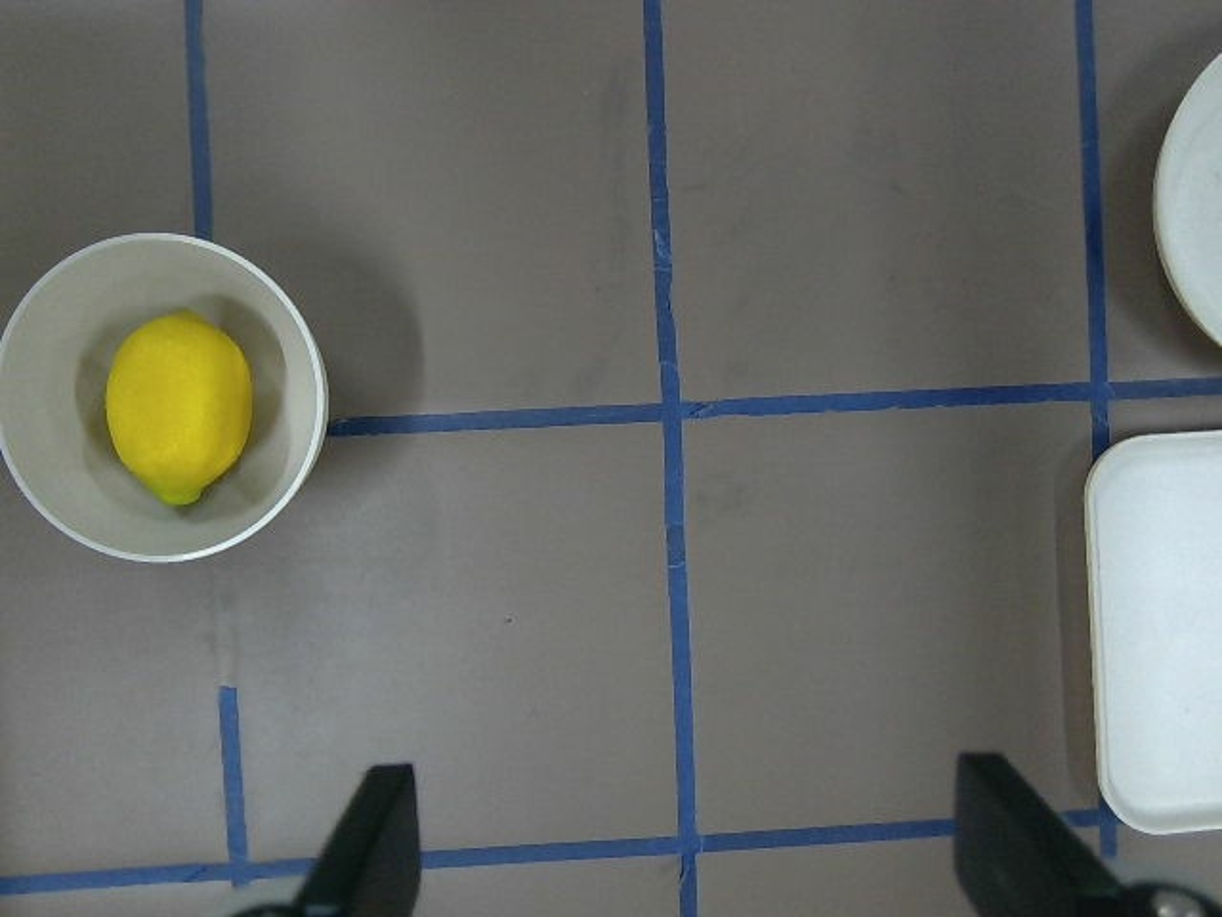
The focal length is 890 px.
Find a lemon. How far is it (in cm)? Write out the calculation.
Pixel: (178, 405)
Edge pixels: (121, 345), (238, 463)
Size in pixels = sqrt((238 - 121)**2 + (463 - 345)**2) = 166 px
Physical size ~ 7.6 cm
Distance = focal length * physical size / size in pixels = 890 * 7.6 / 166 = 40.7 cm
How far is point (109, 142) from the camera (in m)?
0.47
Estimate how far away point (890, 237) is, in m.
0.48
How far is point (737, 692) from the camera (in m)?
0.49
